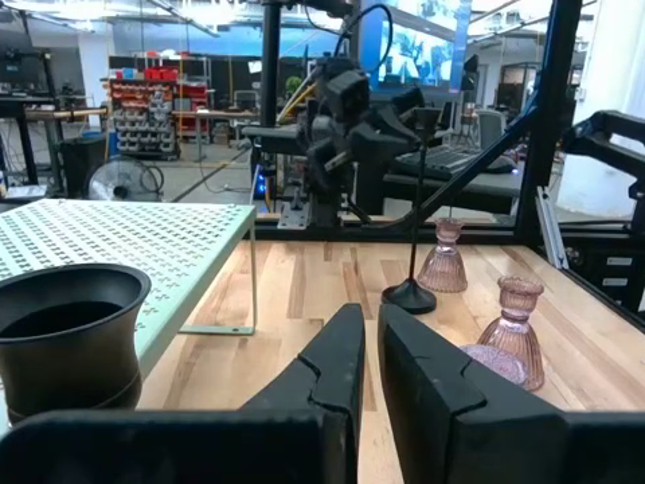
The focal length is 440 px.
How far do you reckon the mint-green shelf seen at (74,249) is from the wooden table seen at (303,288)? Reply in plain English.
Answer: Roughly 295 millimeters.
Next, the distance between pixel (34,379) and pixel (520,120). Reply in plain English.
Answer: 773 millimeters
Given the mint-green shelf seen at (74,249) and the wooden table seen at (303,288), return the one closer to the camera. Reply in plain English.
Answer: Pretty sure it's the mint-green shelf.
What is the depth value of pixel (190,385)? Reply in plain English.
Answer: Roughly 375 millimeters.
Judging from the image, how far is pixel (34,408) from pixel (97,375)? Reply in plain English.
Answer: About 12 millimeters, straight-line.
